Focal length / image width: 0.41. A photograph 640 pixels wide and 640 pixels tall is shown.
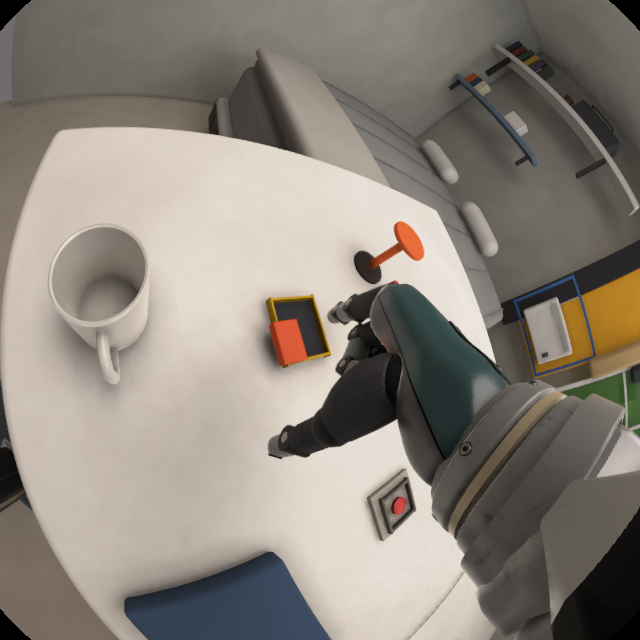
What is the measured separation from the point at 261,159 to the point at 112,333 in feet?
1.38

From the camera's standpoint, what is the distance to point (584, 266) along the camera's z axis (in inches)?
54.91

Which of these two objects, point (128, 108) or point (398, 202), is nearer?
point (398, 202)

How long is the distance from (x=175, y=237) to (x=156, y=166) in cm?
14.3

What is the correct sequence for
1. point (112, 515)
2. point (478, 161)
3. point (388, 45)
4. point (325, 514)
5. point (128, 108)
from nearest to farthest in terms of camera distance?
point (112, 515) → point (325, 514) → point (128, 108) → point (388, 45) → point (478, 161)

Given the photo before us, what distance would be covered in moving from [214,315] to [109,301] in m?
0.13

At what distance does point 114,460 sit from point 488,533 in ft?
0.95

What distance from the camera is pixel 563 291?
4.813 ft

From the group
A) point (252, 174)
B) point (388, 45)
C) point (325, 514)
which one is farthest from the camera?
point (388, 45)

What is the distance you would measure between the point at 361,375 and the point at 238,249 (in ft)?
0.97

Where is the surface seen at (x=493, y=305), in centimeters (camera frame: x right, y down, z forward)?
(113.8, -9.5, 144.1)

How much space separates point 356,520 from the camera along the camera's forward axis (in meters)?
0.30

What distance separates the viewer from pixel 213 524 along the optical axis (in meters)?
0.20

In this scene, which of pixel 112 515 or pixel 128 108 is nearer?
pixel 112 515

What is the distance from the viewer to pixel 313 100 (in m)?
0.83

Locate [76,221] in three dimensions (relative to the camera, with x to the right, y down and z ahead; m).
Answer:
(-0.303, -0.123, 0.205)

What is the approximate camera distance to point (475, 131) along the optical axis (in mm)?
1914

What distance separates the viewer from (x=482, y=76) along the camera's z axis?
1478mm

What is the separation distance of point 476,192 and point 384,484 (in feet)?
9.20

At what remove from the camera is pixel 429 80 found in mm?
1620

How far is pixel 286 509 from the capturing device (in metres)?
0.26

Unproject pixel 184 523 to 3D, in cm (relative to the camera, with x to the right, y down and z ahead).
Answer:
(-14.2, 21.3, 18.7)

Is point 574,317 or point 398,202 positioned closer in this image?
point 398,202
